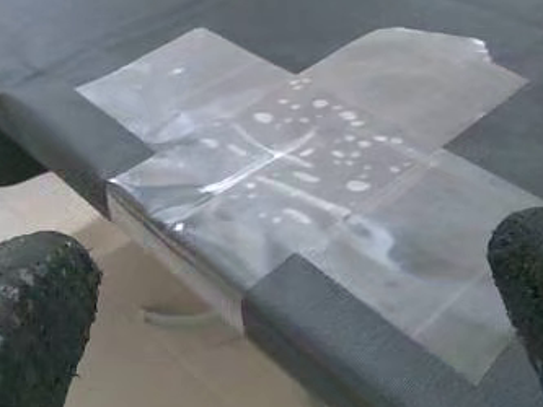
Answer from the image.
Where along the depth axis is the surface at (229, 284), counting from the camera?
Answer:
About 15.9cm from the camera.
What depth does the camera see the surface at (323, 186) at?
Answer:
It's about 17.9cm away.
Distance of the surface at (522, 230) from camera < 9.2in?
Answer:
Yes.
